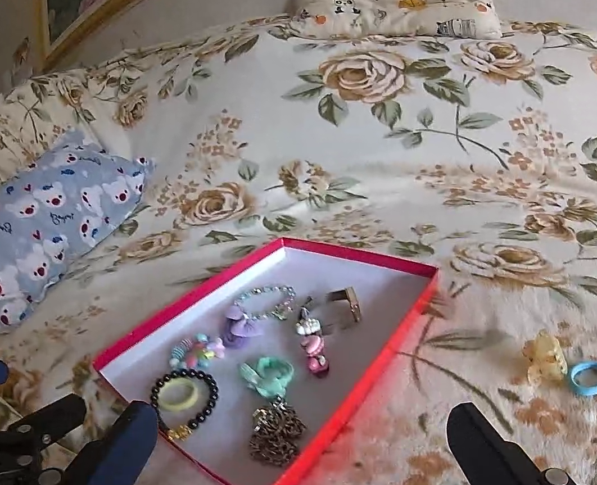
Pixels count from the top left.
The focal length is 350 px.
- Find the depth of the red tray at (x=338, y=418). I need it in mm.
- About 194 mm from the camera.
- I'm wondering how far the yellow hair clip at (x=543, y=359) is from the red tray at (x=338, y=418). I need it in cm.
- Estimated: 15.8 cm.
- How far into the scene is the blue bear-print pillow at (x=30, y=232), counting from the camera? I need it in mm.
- 533 mm from the camera.
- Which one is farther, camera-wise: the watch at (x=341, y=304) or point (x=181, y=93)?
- I'd go with point (x=181, y=93).
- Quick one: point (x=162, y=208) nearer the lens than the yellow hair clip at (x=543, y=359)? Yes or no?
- No.
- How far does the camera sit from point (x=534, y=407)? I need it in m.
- Point (x=534, y=407) sits about 0.180 m away.
